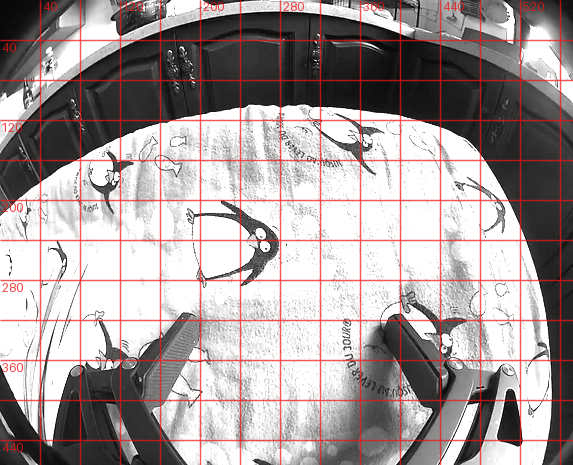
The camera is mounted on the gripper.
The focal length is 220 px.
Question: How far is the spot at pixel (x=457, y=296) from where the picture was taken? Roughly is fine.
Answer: 0.10 m

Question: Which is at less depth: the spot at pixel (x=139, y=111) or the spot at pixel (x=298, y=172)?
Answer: The spot at pixel (x=298, y=172)

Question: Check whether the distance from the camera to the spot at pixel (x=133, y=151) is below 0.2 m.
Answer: Yep

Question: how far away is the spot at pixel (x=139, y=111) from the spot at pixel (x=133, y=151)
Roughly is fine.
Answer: 0.65 m

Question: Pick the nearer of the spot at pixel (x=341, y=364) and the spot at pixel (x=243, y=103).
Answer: The spot at pixel (x=341, y=364)

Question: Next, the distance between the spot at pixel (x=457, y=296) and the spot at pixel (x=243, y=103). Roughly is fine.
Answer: 0.75 m

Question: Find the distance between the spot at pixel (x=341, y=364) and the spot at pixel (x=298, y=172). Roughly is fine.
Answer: 0.11 m

